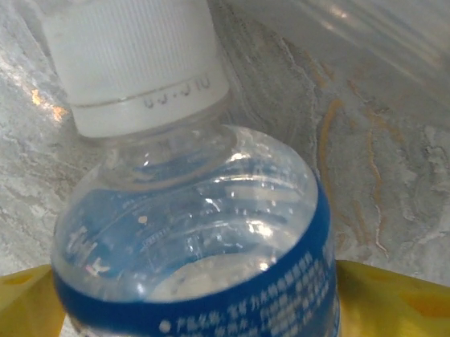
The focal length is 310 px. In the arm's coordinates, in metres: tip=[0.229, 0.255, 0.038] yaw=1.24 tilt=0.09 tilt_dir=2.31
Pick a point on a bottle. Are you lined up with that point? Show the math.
Bottle: at (193, 247)
Going straight down, the gripper lands at: (194, 232)
Gap right in the picture: about -0.002 m
Gap up in the picture: about 0.024 m (measured in the arm's xy plane; from this camera angle, the point appears below the landing spot)
Picture right, in the arm's axes = (cos(yaw), sin(yaw)) = (cos(1.24), sin(1.24)) = (0.325, 0.946)
Picture up, in the arm's axes = (-sin(yaw), cos(yaw)) = (-0.946, 0.325)
Move = gap right * picture right + gap up * picture up = -0.002 * (0.325, 0.946) + 0.024 * (-0.946, 0.325) = (-0.023, 0.006) m
New position = tip + move = (0.229, 0.255) + (-0.023, 0.006) = (0.206, 0.261) m
Length of the move = sqrt((-0.023)^2 + 0.006^2) = 0.024 m
Lined up (within 0.02 m)? 0.024 >= 0.02, so no
